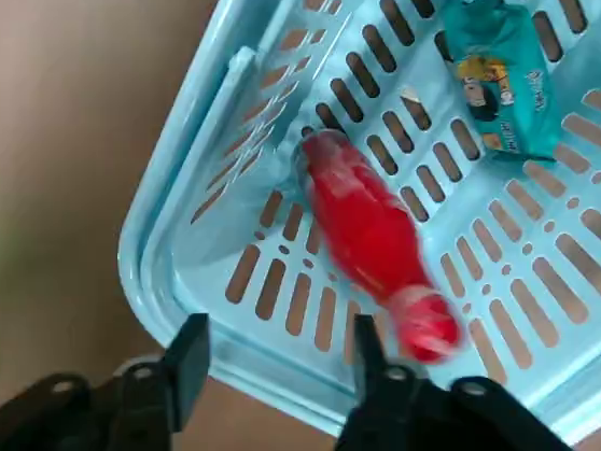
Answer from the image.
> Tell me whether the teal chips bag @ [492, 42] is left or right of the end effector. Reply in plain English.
To center on the teal chips bag @ [492, 42], the arm must translate right.
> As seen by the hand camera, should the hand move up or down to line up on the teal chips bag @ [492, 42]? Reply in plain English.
Judging by the wrist camera, the tool tip reaches alignment with the teal chips bag @ [492, 42] by moving up.
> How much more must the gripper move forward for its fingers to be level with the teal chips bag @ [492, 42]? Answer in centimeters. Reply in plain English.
The along-axis distance from the fingertips to the teal chips bag @ [492, 42] works out to 11.9 cm.
